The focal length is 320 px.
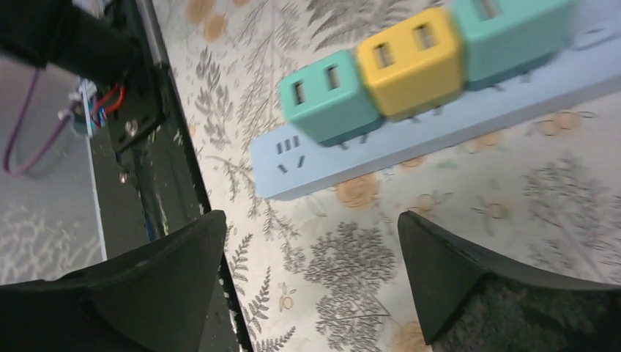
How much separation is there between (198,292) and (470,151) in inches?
6.26

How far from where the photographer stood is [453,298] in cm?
9.3

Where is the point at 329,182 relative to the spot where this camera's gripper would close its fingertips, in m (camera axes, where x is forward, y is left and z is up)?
(0.055, -0.011, 0.016)

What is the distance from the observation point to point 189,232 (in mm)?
112

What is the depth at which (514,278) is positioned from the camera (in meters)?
0.071

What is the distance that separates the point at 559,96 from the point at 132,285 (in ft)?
0.599

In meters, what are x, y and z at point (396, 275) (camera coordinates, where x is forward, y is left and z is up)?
(0.186, -0.049, -0.056)

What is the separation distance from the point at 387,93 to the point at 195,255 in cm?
10.5

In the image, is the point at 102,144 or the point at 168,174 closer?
the point at 168,174

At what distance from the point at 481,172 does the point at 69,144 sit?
1.418ft

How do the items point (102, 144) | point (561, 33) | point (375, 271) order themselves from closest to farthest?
point (561, 33)
point (375, 271)
point (102, 144)

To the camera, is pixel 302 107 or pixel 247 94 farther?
pixel 247 94

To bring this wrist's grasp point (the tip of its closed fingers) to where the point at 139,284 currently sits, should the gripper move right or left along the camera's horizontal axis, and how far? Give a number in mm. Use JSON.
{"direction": "left", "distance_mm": 42}

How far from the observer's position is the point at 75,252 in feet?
1.058

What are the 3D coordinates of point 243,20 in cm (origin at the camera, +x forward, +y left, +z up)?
(28.6, 6.4, 14.5)

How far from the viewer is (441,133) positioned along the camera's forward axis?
0.163 m

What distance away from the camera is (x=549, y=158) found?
0.538ft

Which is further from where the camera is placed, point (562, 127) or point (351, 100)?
point (562, 127)

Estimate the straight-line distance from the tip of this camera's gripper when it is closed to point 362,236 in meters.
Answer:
0.061

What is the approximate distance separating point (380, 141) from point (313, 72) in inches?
2.15

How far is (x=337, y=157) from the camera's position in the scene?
187 millimetres

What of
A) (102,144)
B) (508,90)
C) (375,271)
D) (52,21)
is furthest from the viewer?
(102,144)

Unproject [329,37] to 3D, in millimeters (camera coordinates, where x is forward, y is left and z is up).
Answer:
(241, -12, 108)

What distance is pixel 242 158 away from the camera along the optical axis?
254 millimetres

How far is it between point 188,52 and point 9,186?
1.079 feet

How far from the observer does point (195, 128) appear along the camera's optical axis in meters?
0.284

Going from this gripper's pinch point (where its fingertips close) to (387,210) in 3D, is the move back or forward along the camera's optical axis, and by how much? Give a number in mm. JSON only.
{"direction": "forward", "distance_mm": 46}
